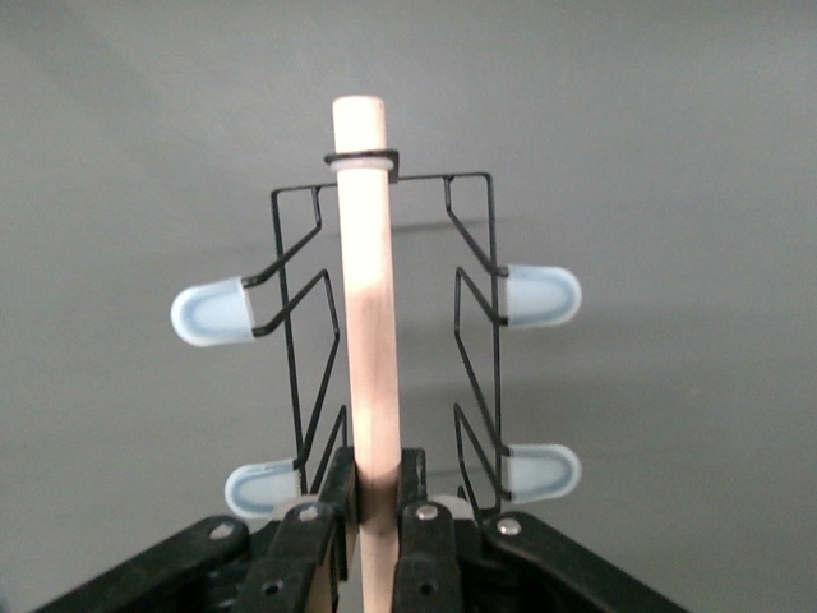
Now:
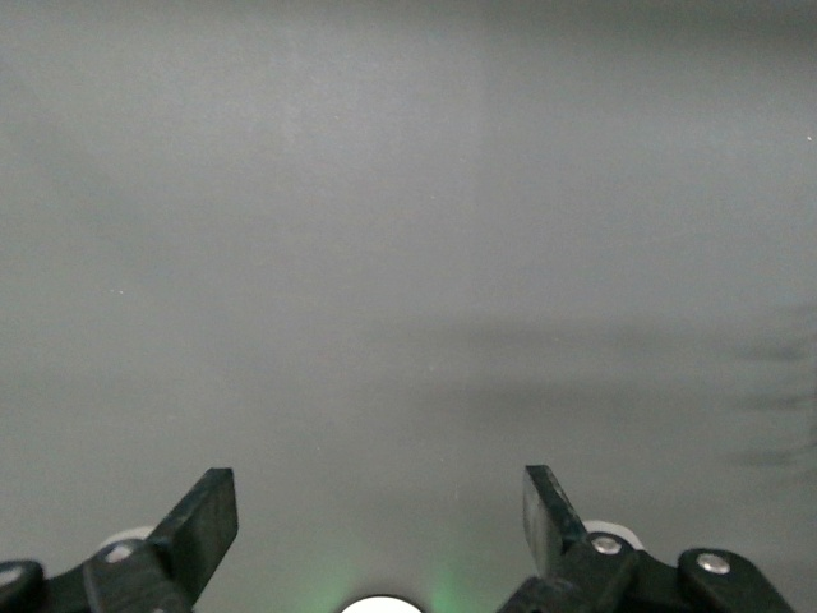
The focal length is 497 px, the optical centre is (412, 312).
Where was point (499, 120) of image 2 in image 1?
[781, 54]
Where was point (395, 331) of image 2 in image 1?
[649, 351]
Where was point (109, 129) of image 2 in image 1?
[262, 132]
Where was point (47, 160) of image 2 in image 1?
[184, 184]
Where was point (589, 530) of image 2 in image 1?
on the gripper
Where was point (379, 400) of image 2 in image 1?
[631, 444]
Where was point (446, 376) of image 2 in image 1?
[716, 401]
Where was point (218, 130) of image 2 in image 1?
[408, 115]
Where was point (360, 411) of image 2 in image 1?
[606, 462]
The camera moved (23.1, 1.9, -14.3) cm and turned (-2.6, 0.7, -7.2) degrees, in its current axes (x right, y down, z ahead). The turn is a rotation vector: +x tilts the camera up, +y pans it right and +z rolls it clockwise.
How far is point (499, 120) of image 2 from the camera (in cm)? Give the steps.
In image 1: (781, 54)
Lens distortion: small
Corrected for the turn = (781, 54) rotated by (2.6, -0.7, 7.2) degrees = (811, 76)
Disparity in x = 811 - 499 = 312 px
Pixels from centre = 811 - 412 = 399 px
Depth = (focal length * move right - pixels from centre * move ahead) / disparity = (497 * 23.1 - 399 * (-14.3)) / 312 = (11480.7 - (-5705.7)) / 312 = 17186.4 / 312 = 55.1 cm
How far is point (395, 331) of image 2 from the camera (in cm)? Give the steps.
In image 1: (649, 351)
Lens distortion: small
Corrected for the turn = (649, 351) rotated by (2.6, -0.7, 7.2) degrees = (635, 357)
Disparity in x = 635 - 395 = 240 px
Pixels from centre = 635 - 412 = 223 px
Depth = (focal length * move right - pixels from centre * move ahead) / disparity = (497 * 23.1 - 223 * (-14.3)) / 240 = (11480.7 - (-3188.9)) / 240 = 14669.6 / 240 = 61.1 cm
